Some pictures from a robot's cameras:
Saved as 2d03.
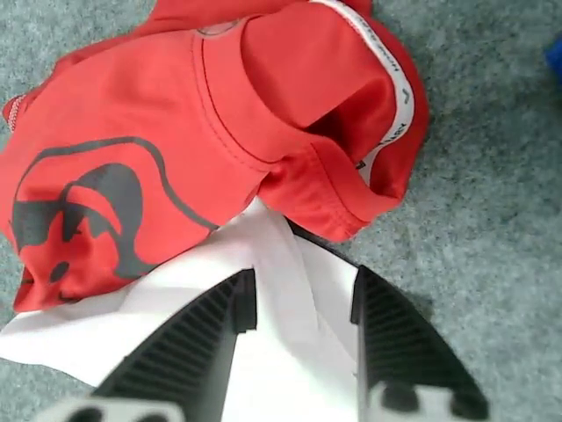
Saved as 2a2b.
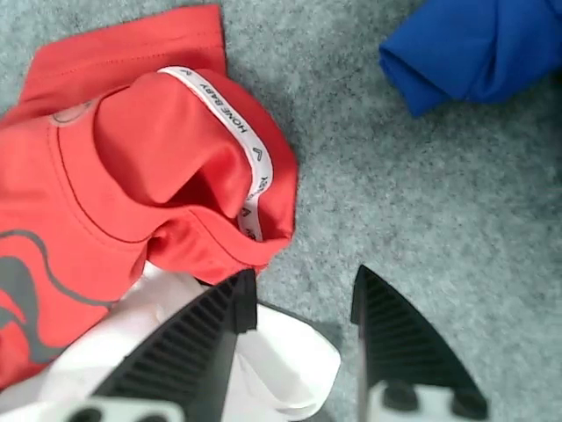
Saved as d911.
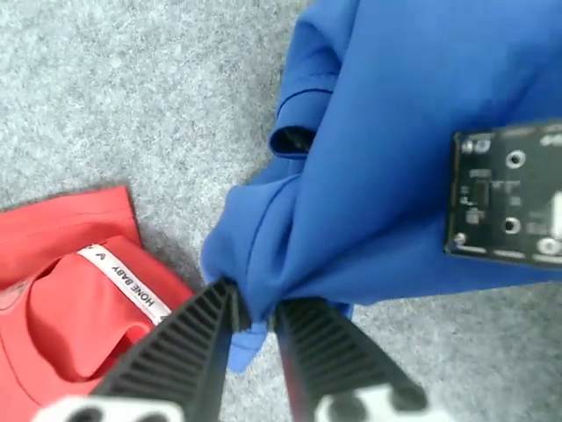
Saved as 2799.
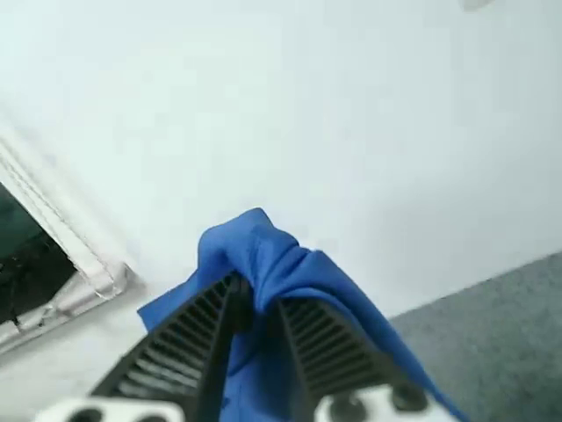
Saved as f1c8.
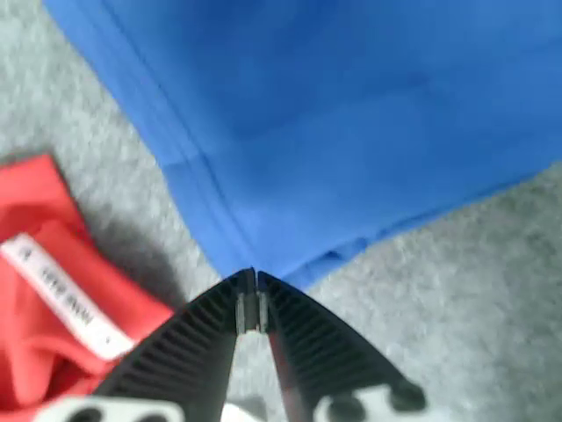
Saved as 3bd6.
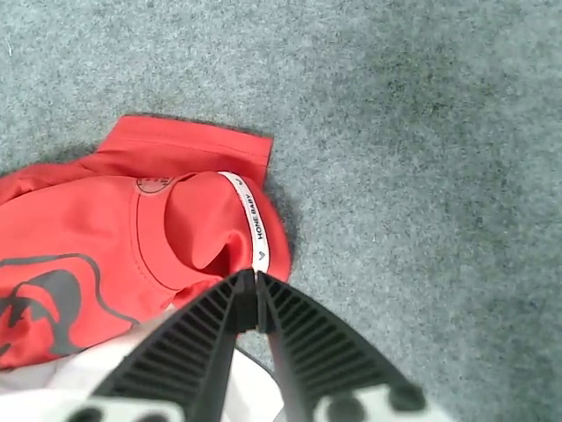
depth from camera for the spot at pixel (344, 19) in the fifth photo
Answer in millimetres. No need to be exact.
148
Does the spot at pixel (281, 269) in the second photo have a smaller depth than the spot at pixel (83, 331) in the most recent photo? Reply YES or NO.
YES
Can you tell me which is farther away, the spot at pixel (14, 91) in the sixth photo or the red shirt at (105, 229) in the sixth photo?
spot at pixel (14, 91) in the sixth photo
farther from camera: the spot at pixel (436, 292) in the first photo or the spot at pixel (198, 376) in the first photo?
spot at pixel (436, 292) in the first photo
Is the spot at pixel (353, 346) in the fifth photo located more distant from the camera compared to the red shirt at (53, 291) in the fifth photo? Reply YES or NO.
NO
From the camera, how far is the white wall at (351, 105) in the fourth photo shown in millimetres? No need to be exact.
472
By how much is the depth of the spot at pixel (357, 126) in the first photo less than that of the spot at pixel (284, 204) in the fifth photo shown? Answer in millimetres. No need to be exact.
23
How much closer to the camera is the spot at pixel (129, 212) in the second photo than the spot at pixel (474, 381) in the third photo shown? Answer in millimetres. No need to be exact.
58
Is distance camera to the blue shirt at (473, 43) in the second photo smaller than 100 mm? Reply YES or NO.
NO
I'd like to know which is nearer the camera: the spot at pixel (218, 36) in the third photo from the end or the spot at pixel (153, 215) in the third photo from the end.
spot at pixel (218, 36) in the third photo from the end
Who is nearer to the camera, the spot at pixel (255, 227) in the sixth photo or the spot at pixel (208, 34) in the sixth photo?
spot at pixel (255, 227) in the sixth photo
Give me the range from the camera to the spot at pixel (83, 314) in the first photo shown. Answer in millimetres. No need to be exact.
182
